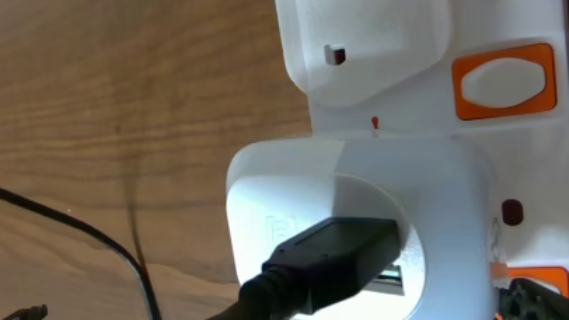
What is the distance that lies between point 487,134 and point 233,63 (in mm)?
105

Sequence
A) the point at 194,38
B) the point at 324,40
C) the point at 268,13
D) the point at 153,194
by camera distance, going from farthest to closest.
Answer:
the point at 153,194
the point at 194,38
the point at 268,13
the point at 324,40

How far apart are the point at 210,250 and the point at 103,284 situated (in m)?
0.10

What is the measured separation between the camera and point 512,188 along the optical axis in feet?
0.37

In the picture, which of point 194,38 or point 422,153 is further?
point 194,38

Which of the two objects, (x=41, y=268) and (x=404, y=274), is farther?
(x=41, y=268)

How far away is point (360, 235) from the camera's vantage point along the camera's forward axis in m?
0.09

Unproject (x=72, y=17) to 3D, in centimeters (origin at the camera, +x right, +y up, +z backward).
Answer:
(-11.5, 7.7, -23.9)

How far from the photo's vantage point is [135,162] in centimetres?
23.3

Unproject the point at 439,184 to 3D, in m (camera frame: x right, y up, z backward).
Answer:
(0.031, -0.005, -0.093)

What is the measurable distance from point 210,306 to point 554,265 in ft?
0.51

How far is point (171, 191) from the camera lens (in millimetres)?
221

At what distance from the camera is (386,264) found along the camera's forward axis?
88 mm

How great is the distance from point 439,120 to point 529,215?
3.1 centimetres

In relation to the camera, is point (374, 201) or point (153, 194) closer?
point (374, 201)

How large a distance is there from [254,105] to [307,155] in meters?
0.08

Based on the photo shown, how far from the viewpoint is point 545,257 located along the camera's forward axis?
0.12m

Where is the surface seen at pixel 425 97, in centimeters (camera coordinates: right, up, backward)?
(3.6, 1.6, -11.9)

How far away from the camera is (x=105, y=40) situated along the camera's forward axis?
22.7 cm

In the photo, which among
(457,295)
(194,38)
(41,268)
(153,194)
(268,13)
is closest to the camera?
(457,295)

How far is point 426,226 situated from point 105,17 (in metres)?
0.20

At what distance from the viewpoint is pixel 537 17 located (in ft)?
0.35

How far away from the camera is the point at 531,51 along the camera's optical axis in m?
0.11
